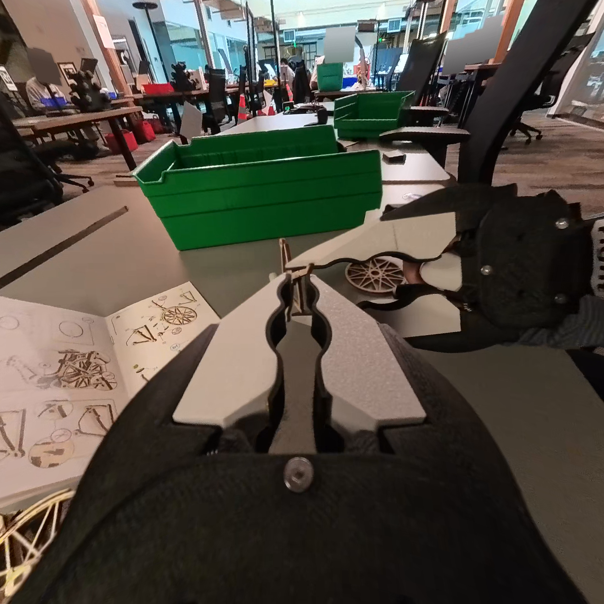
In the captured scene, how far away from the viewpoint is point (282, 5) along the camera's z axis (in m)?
4.803

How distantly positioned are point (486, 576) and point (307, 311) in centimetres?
13.3

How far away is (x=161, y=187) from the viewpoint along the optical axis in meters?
0.284

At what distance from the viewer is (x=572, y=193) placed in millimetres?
2122

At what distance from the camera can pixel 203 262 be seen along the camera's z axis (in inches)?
12.75

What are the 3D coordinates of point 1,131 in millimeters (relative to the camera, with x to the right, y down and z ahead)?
(-1609, -912, 1357)

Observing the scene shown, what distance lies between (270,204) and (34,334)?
25.4cm

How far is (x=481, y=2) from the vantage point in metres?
4.403

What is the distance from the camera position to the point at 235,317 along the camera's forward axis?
99 millimetres

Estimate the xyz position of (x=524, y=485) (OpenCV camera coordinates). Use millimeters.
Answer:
(121, 100, 137)

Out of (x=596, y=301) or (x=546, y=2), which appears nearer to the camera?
(x=596, y=301)

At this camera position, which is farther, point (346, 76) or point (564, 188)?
point (346, 76)

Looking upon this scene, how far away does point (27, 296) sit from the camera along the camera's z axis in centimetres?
29.0

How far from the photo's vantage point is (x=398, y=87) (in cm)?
184.2

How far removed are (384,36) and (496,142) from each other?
6039mm

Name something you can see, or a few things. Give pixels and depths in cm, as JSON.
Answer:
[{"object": "thin wooden strip", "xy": [283, 253], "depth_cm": 17.9}, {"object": "open instruction booklet", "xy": [98, 343], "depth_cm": 21.8}, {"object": "wooden spoked wheel", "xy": [376, 274], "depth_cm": 28.6}, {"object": "green bin", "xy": [261, 192], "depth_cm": 30.7}]

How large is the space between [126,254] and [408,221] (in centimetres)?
36.6

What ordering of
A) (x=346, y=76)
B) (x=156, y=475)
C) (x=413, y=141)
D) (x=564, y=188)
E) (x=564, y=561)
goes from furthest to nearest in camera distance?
(x=346, y=76) > (x=564, y=188) > (x=413, y=141) > (x=564, y=561) > (x=156, y=475)
